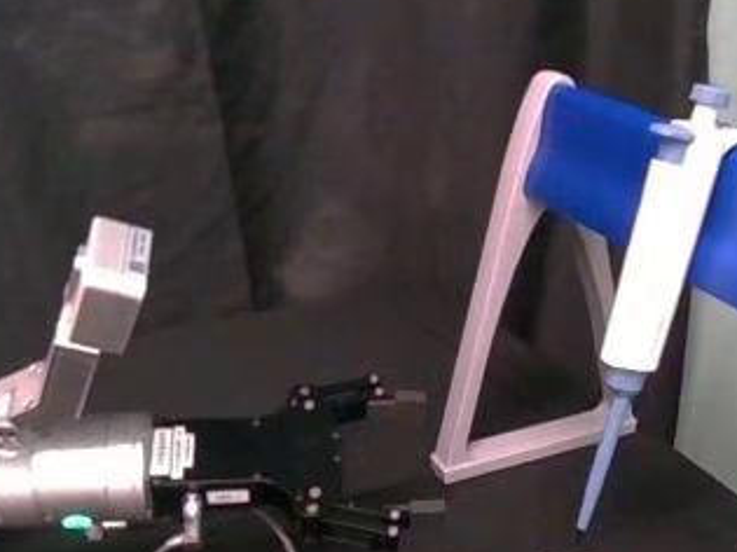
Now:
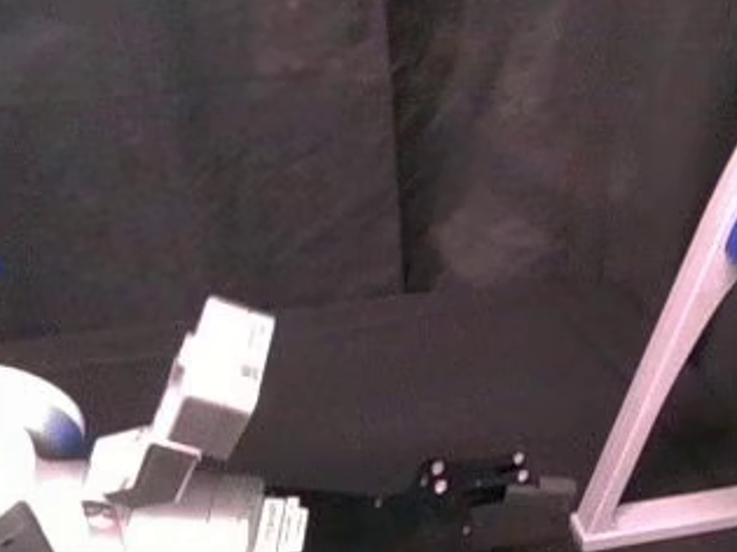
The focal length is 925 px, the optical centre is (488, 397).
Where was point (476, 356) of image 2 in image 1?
[328, 351]
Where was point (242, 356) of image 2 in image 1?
[129, 255]
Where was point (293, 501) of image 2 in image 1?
[180, 429]
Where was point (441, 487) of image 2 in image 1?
[309, 405]
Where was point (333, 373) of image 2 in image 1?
[196, 379]
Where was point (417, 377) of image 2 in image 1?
[276, 373]
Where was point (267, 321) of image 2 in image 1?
[146, 232]
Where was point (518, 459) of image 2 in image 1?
[373, 380]
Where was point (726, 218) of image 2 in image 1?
[520, 165]
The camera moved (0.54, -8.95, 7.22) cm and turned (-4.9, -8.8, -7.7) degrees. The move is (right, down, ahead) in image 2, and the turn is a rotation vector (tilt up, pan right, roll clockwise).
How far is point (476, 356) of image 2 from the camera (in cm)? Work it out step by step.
Same point in image 1: (328, 351)
Lens distortion: small
With the camera's turn undone = (328, 351) rotated by (4.9, 8.8, 7.7) degrees = (483, 261)
Parallax in y = 261 − 356 = -95 px
Pixels from centre = 261 − 397 = -136 px
Depth = (focal length × move down − pixels from centre × move ahead) / parallax = (925 × (-8.95) − (-136) × 7.22) / (-95) = (-8278.75 − (-981.92)) / (-95) = -7296.83 / (-95) = 76.8 cm
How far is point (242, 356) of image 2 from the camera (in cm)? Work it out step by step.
Same point in image 1: (129, 255)
Lens distortion: small
With the camera's turn undone = (129, 255) rotated by (4.9, 8.8, 7.7) degrees = (306, 144)
Parallax in y = 144 − 356 = -212 px
Pixels from centre = 144 − 397 = -253 px
Depth = (focal length × move down − pixels from centre × move ahead) / parallax = (925 × (-8.95) − (-253) × 7.22) / (-212) = (-8278.75 − (-1826.66)) / (-212) = -6452.09 / (-212) = 30.4 cm
